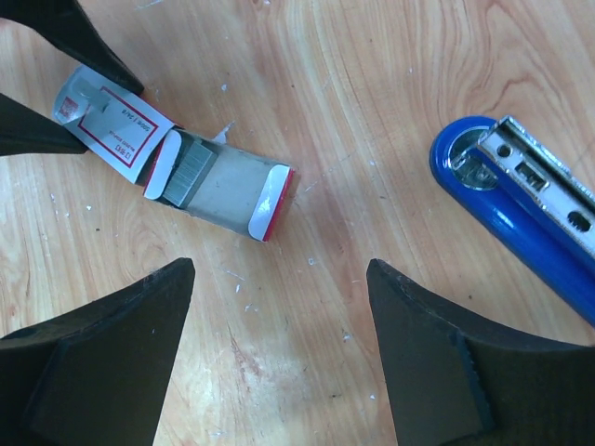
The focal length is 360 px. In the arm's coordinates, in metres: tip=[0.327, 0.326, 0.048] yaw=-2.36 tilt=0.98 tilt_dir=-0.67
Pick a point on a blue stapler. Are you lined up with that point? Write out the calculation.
Blue stapler: at (488, 163)
Going straight down, the gripper lands at: (292, 266)
Offset right in the image: about 0.083 m
Offset up in the image: about 0.041 m
Image right, in the arm's axes = (cos(yaw), sin(yaw)) = (cos(-2.36), sin(-2.36)) = (-0.710, -0.704)
Image up, in the arm's axes = (-sin(yaw), cos(yaw)) = (0.704, -0.710)
Move = offset right * image right + offset up * image up = 0.083 * (-0.710, -0.704) + 0.041 * (0.704, -0.710) = (-0.030, -0.088) m
Goal = tip + move = (0.327, 0.326) + (-0.030, -0.088) = (0.297, 0.238) m
Length of the move = sqrt((-0.030)^2 + (-0.088)^2) = 0.093 m
Lined up (within 0.02 m)? 0.093 >= 0.02, so no
